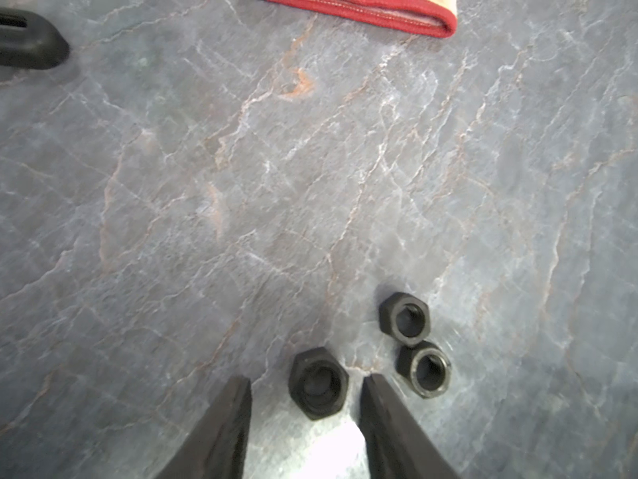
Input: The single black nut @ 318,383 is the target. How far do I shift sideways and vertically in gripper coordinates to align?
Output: 8 millimetres right and 23 millimetres down
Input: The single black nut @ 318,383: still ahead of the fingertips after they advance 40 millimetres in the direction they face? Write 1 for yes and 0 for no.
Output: 0
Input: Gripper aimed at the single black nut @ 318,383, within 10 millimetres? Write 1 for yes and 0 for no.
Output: 0
